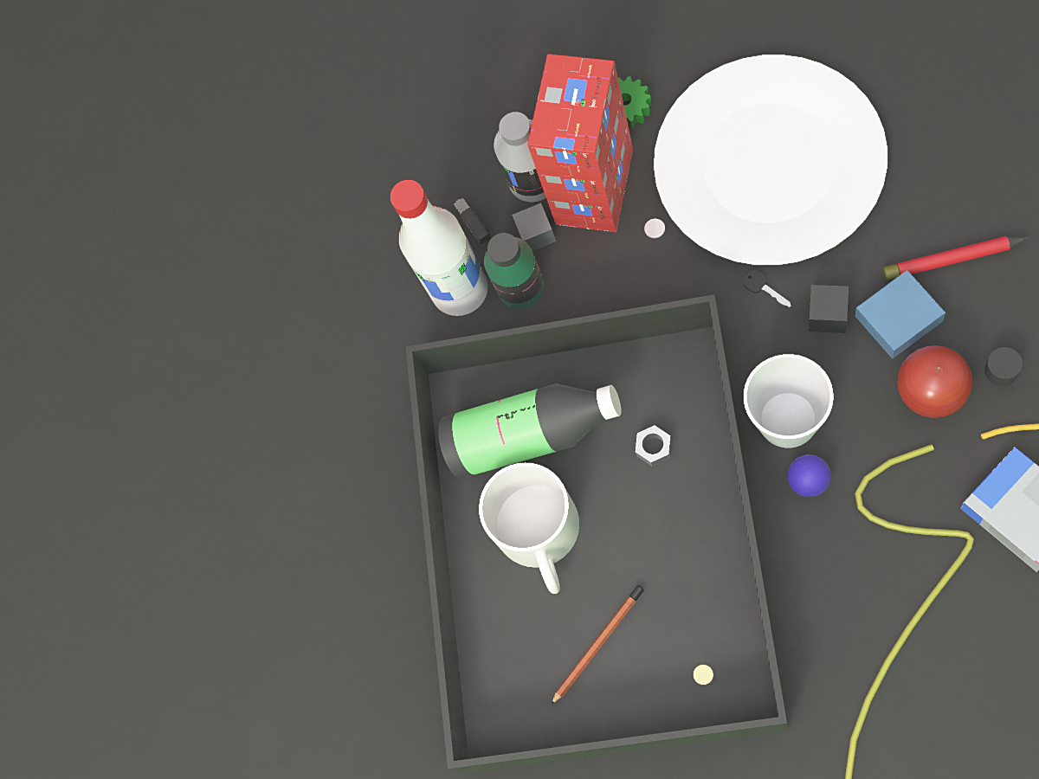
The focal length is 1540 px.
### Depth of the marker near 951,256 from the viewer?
149 cm.

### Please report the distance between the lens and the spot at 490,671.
145 cm.

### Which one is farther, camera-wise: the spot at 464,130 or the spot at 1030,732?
The spot at 464,130.

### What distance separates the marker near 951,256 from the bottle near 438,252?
50 cm.

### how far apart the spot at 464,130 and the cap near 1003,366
60 cm.

